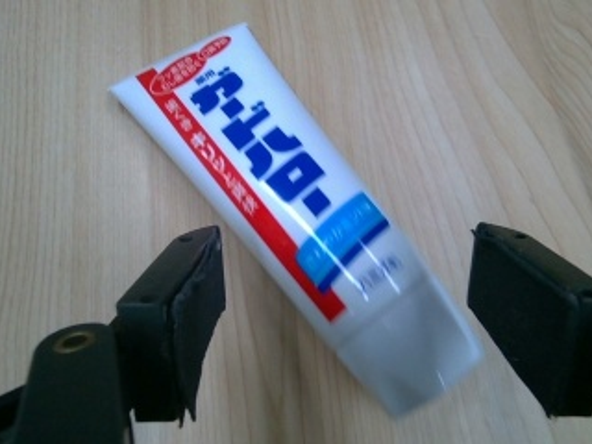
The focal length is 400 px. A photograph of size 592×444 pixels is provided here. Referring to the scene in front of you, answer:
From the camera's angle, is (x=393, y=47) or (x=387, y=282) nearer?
(x=387, y=282)

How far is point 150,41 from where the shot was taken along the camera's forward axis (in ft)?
0.57

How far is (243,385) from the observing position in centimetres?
13.8

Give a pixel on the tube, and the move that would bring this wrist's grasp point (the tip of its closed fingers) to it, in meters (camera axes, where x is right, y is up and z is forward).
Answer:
(293, 222), offset (-0.015, 0.006, 0.016)

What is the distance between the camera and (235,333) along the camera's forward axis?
0.14 metres

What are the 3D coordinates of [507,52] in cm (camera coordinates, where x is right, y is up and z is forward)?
(9.8, 7.8, 18.0)

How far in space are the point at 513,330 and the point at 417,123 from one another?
0.11 meters

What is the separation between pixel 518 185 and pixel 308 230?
0.318 feet

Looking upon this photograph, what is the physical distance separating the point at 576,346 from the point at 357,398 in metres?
0.09

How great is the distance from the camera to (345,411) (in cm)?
13.7

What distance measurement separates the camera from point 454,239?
0.15 metres

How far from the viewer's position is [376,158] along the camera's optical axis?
16.2cm

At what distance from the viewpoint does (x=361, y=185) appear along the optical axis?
134 mm

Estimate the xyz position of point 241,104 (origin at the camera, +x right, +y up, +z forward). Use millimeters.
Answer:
(-18, 40, 137)

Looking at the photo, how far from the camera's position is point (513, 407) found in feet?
0.46

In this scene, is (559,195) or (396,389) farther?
(559,195)

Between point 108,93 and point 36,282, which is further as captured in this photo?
point 108,93

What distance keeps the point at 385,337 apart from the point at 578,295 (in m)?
0.07
